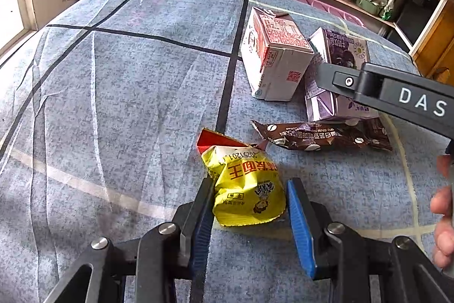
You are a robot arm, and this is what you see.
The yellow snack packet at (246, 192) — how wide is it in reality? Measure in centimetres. 3 cm
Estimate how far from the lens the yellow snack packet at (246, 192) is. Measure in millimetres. 104 mm
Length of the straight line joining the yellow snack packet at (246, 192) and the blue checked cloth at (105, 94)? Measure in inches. 5 in
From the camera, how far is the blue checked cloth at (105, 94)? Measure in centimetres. 15 cm
